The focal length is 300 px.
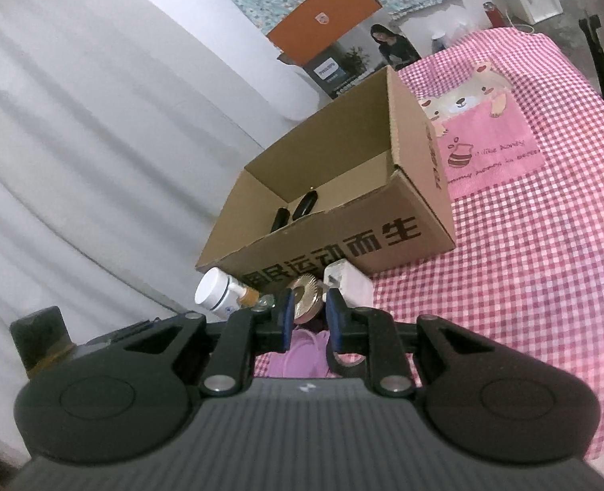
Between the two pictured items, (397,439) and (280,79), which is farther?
(280,79)

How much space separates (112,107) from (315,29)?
3.054ft

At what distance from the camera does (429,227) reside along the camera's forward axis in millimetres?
232

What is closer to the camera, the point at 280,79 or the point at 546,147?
the point at 546,147

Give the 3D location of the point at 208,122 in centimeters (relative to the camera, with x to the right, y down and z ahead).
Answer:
(-48.1, -62.3, 134.6)

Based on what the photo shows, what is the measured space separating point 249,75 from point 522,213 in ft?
5.18

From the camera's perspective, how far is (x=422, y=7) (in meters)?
1.12

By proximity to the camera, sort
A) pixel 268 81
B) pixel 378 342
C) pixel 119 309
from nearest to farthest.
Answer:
1. pixel 378 342
2. pixel 119 309
3. pixel 268 81

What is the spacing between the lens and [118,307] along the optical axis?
963 mm

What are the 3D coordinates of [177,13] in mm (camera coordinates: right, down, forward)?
(-734, -1320, 1176)

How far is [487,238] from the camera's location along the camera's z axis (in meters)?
0.22

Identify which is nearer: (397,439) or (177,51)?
(397,439)

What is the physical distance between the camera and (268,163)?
1.576 feet

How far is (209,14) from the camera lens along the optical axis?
1317mm

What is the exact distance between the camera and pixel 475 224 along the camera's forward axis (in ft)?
0.78

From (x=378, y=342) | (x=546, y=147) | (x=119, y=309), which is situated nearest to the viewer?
(x=378, y=342)

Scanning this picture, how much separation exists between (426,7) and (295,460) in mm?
1853

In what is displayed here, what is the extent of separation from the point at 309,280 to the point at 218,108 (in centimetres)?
140.2

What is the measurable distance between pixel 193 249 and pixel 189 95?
790 mm

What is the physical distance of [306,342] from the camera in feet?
1.00

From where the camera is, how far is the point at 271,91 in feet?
4.79

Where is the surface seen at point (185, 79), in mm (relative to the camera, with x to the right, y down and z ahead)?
(-622, -866, 1275)

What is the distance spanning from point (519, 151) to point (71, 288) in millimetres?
1287
